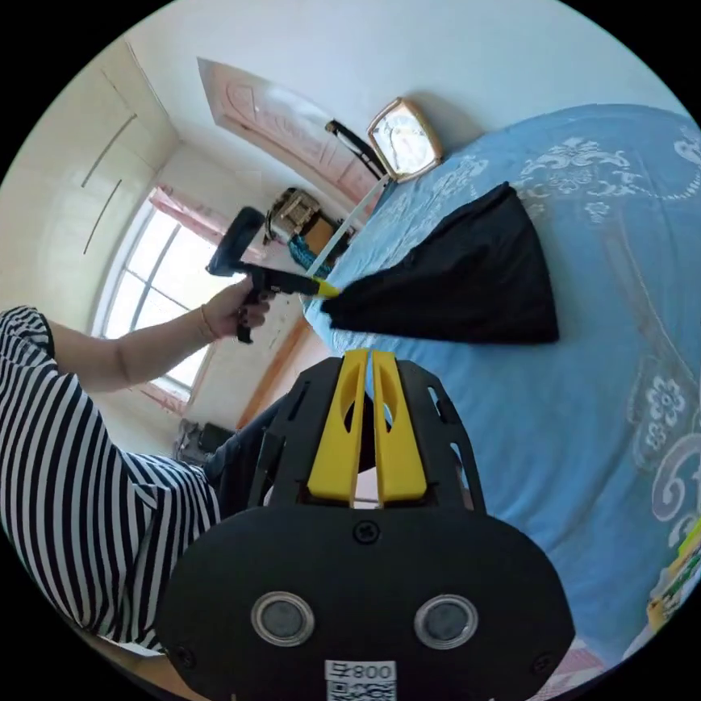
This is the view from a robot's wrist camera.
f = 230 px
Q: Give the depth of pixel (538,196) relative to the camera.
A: The depth is 0.267 meters.
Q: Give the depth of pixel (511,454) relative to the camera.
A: The depth is 0.166 meters.
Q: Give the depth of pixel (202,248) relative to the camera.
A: The depth is 3.060 meters.
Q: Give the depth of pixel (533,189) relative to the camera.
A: The depth is 0.282 meters.
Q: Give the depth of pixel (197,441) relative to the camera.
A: The depth is 3.361 meters.
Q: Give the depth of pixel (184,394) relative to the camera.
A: The depth is 3.461 meters.
